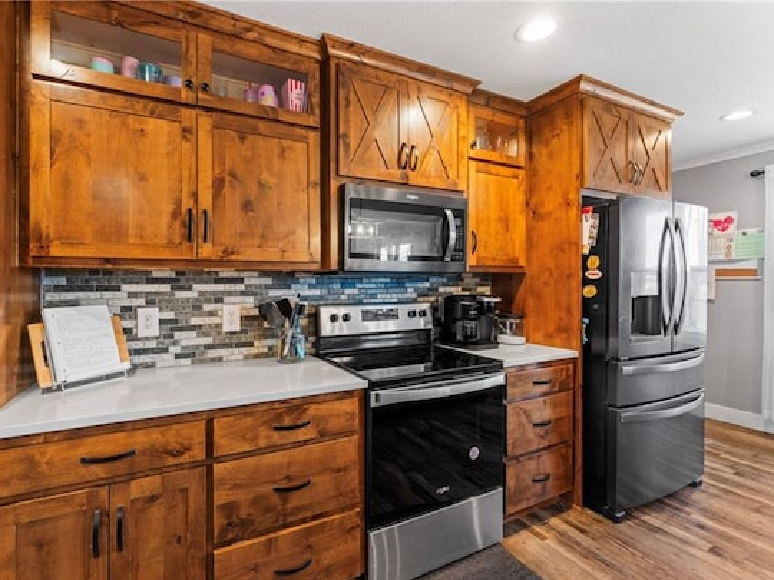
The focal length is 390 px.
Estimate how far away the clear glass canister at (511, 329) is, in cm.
256.6
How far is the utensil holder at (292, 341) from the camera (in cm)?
198.4
